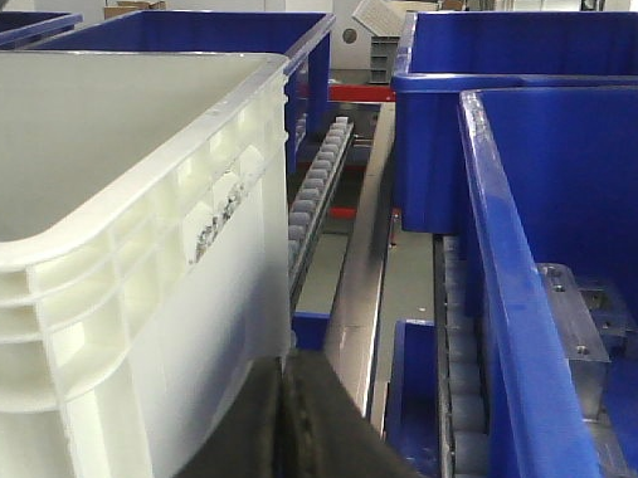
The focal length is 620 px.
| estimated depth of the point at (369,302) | 54.2 centimeters |
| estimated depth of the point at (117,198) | 19.0 centimeters |
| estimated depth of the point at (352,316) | 51.9 centimeters |
